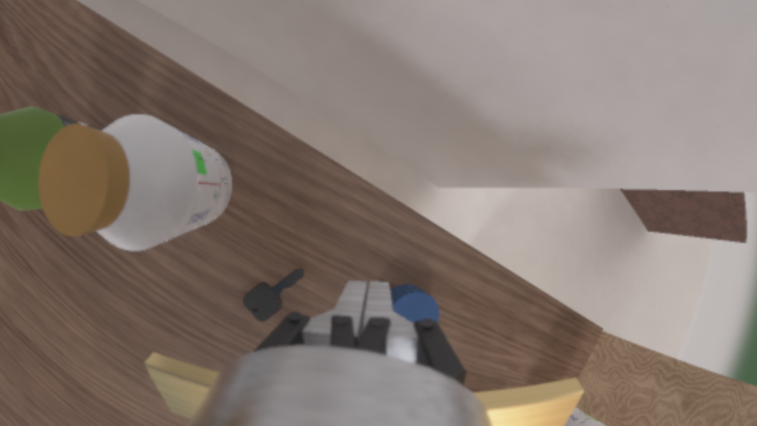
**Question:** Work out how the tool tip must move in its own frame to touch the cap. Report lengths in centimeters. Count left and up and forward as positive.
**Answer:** -2.3, -5.0, 7.1

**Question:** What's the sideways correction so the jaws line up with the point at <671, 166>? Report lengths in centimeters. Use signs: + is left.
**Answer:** -37.8

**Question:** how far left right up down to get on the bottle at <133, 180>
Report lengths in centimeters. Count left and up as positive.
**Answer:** 6.7, 5.7

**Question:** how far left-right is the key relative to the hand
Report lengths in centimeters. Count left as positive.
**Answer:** 7.3

